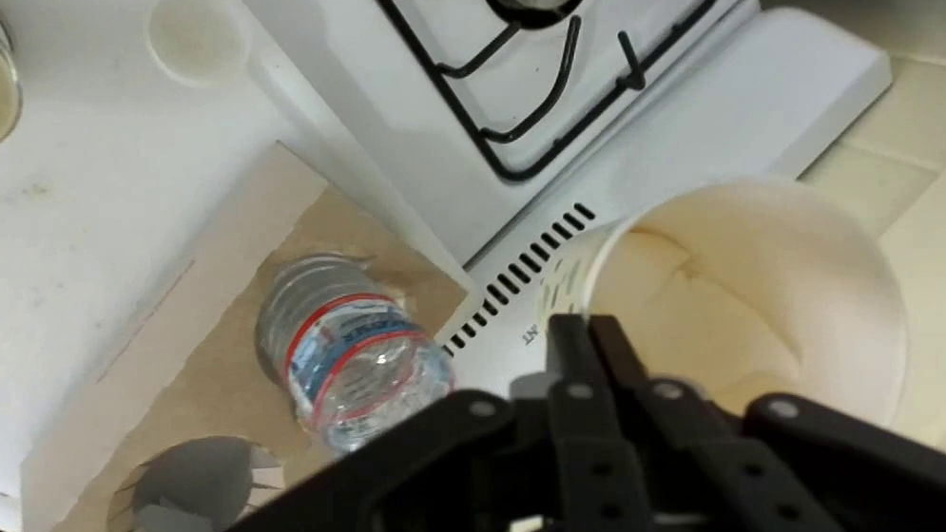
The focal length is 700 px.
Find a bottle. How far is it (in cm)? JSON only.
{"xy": [358, 353], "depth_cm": 27.4}
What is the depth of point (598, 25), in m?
0.491
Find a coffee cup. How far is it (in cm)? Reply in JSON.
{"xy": [753, 277], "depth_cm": 21.1}
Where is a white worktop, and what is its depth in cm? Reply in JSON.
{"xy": [107, 181], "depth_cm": 33.4}
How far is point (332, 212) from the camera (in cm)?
31.0
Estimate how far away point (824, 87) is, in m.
0.487
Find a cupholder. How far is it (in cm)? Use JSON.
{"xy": [205, 389], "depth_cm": 31.6}
